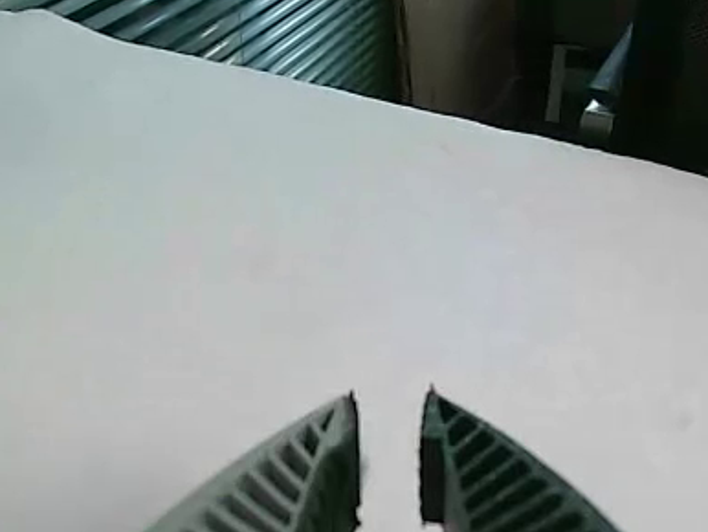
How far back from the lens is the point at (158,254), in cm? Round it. 37 centimeters.
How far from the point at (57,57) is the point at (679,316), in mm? 388 millimeters.
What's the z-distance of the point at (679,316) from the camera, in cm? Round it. 33 centimeters.
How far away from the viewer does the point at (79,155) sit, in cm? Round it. 43 centimeters.
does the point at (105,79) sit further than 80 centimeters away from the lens No.
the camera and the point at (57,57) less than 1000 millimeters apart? Yes.
